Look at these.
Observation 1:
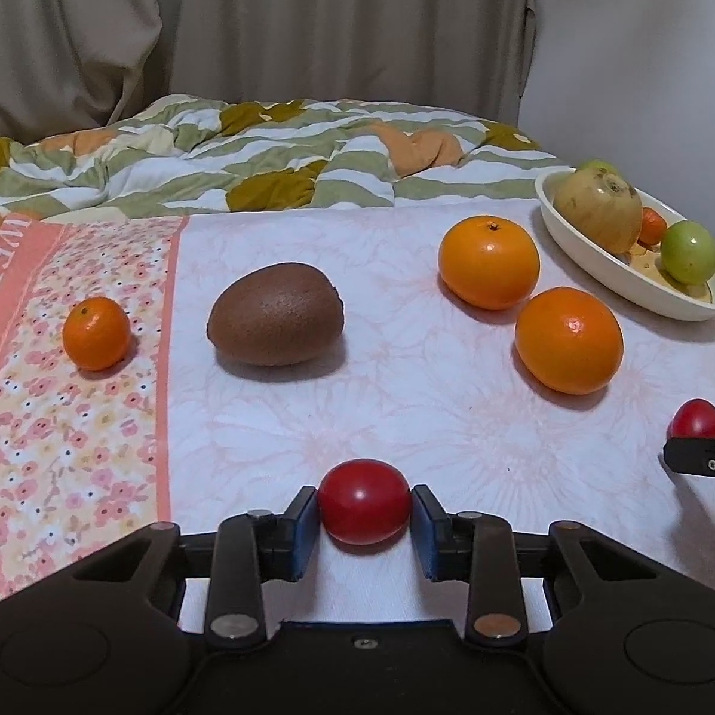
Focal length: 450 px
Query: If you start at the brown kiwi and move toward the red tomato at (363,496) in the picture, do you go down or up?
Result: Down.
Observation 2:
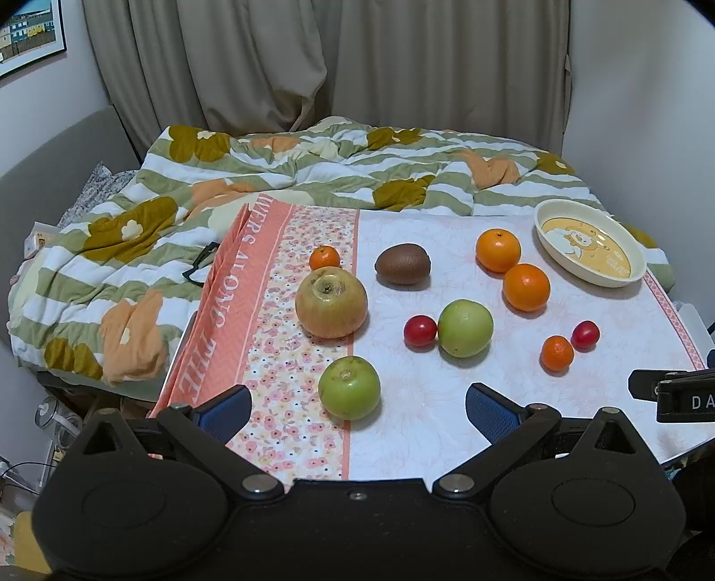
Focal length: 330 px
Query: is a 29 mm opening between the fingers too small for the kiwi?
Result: Yes.
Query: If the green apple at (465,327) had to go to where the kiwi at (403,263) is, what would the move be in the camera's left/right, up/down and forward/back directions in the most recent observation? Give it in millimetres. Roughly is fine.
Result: 47 mm to the left, 69 mm up and 77 mm forward.
